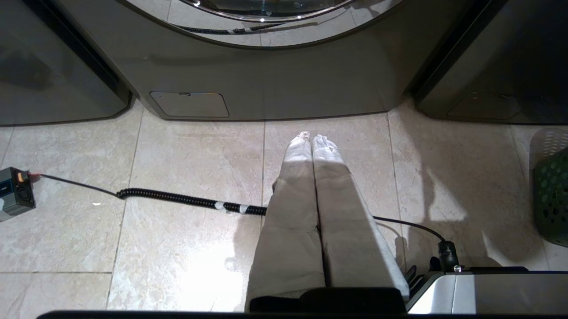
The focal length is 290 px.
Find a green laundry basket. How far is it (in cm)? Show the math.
Location: (551, 169)
Endpoints: (550, 156), (550, 241)
Size in the image = 241 - 156 = 85 px
Actual size: about 19.6 cm
Distance = focal length * actual size / size in the image = 290 * 19.6 / 85 = 66.9 cm
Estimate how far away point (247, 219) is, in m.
0.686
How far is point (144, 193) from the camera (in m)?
0.695
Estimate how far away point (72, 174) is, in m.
0.720
